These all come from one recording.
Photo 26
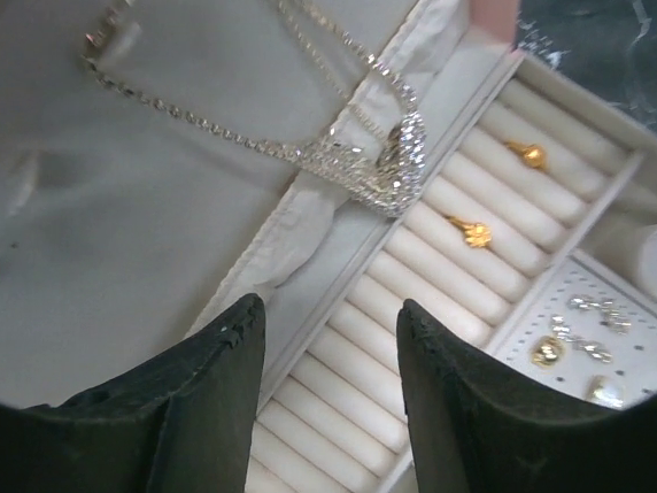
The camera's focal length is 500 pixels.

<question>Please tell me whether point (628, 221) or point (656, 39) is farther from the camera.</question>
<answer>Point (656, 39)</answer>
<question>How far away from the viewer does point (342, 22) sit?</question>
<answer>13.9 centimetres</answer>
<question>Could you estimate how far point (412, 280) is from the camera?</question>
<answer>21.4 centimetres</answer>
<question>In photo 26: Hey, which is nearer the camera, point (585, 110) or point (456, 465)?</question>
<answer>Point (456, 465)</answer>
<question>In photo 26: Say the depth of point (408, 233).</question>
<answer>21.5 centimetres</answer>
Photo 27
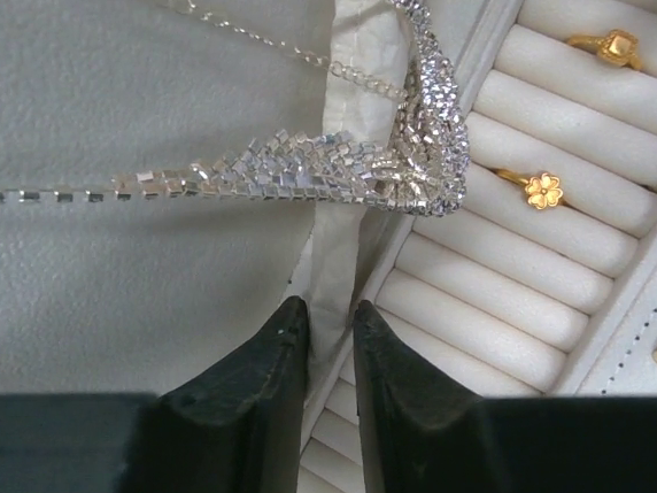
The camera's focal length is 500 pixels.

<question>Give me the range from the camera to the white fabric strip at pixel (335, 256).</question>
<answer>13.2 centimetres</answer>
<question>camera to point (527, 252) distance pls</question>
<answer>14.3 centimetres</answer>
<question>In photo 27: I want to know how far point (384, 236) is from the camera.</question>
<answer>15.8 centimetres</answer>
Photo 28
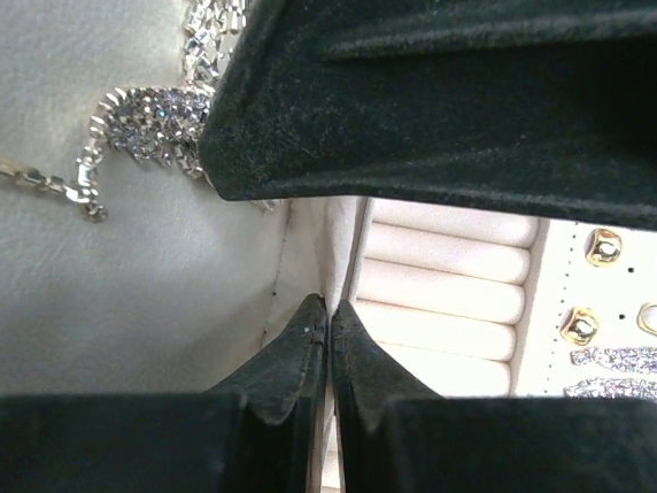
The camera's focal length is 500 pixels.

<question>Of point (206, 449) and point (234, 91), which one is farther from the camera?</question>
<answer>Point (234, 91)</answer>
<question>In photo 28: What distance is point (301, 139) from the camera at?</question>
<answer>7.8 centimetres</answer>
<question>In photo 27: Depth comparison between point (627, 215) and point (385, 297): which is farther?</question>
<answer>Point (385, 297)</answer>
